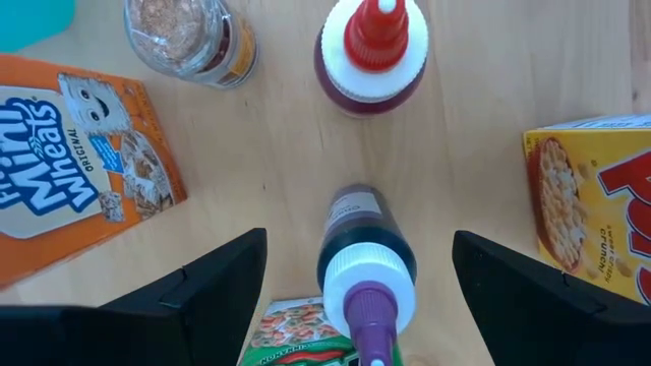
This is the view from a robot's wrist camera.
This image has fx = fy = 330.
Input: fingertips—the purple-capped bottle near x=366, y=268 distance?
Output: 1.7 centimetres
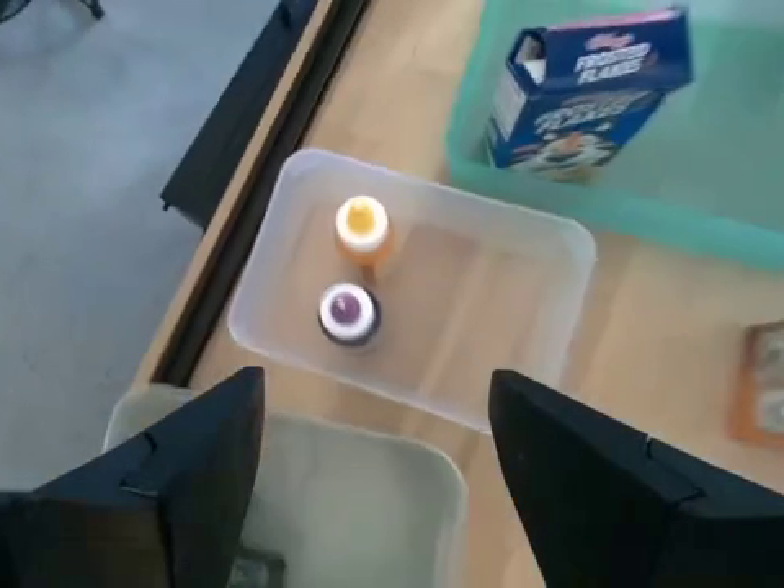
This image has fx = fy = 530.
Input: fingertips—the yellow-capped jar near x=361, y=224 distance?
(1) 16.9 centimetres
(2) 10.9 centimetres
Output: 1
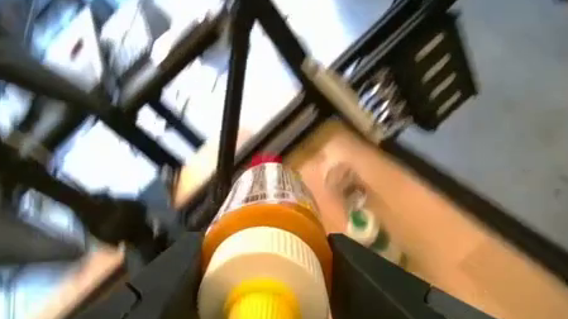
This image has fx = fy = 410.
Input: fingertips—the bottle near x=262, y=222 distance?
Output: 1.4 centimetres
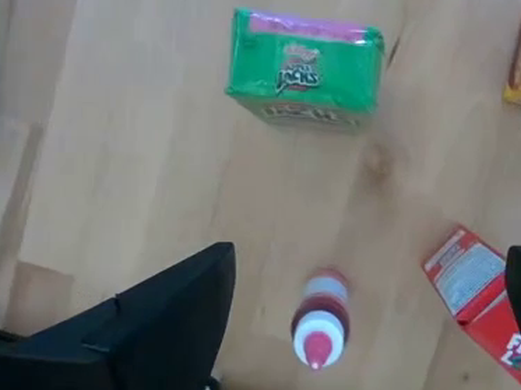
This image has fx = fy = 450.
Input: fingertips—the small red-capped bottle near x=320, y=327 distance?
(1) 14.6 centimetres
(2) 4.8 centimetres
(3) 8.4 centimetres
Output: 1
